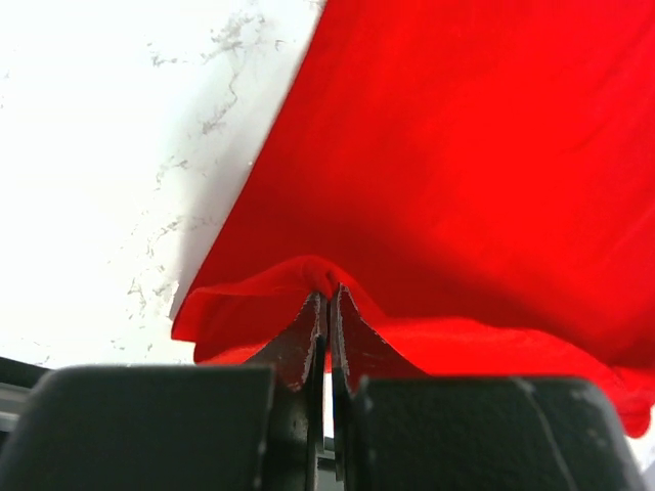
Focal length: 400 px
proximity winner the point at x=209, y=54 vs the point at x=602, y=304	The point at x=209, y=54
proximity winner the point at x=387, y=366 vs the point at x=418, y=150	The point at x=387, y=366
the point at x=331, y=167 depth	20.3 centimetres
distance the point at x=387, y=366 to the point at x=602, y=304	34.7 centimetres
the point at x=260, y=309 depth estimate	19.9 centimetres
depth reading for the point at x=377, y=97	19.7 centimetres
